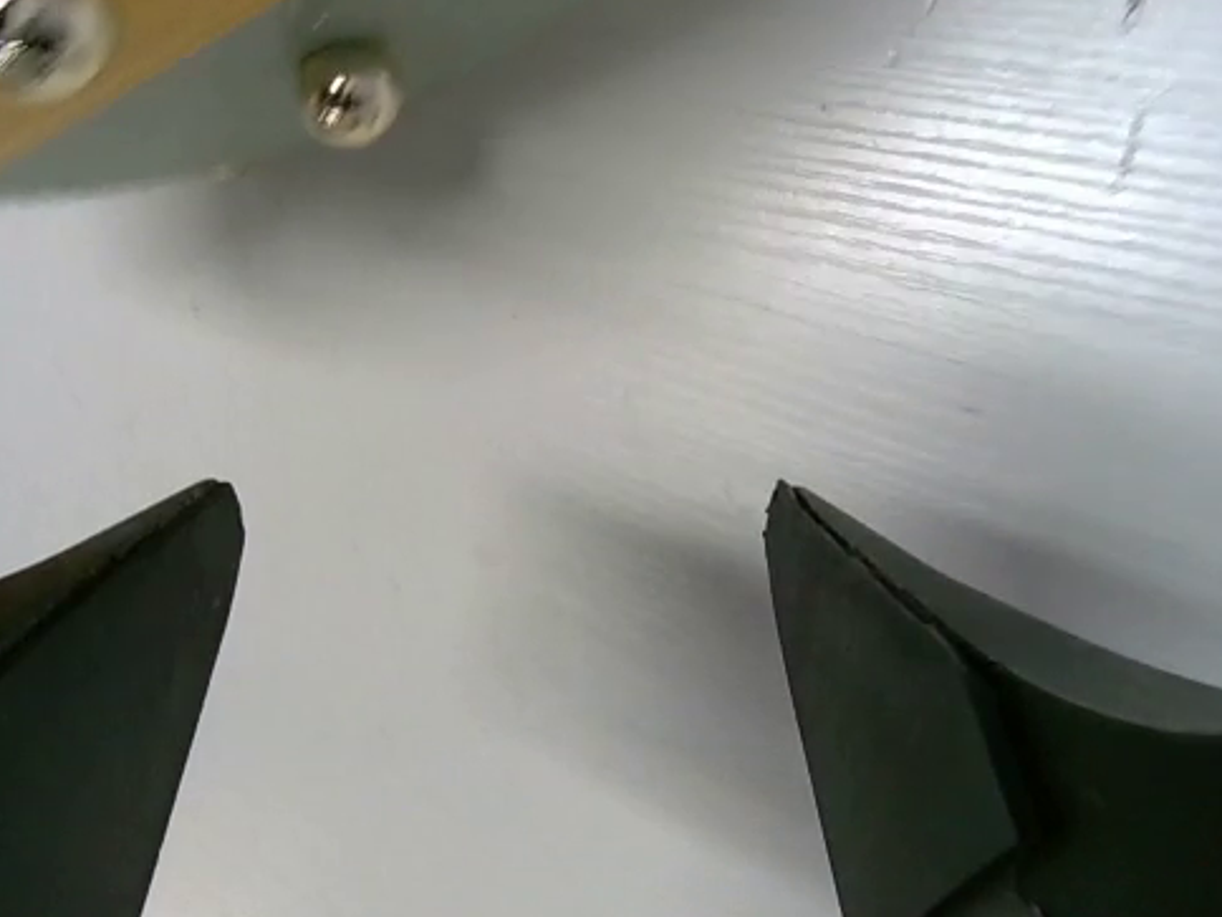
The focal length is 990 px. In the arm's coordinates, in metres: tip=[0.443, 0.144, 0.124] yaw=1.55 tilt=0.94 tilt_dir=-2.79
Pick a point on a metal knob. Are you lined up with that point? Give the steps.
Metal knob: at (349, 84)
Going straight down, the gripper lands at: (713, 449)
Offset right in the picture ≈ -0.058 m
Offset up in the picture ≈ 0.080 m
Picture right, in the arm's axes = (cos(yaw), sin(yaw)) = (cos(1.55), sin(1.55)) = (0.021, 1.000)
Picture up, in the arm's axes = (-sin(yaw), cos(yaw)) = (-1.000, 0.021)
Move = offset right × picture right + offset up × picture up = -0.058 × (0.021, 1.000) + 0.080 × (-1.000, 0.021) = (-0.081, -0.056) m
Goal = tip + move = (0.443, 0.144) + (-0.081, -0.056) = (0.362, 0.088) m
Length of the move = √((-0.081)² + (-0.056)²) = 0.098 m
Lined up (within 0.02 m)? 0.098 ≥ 0.02, so no
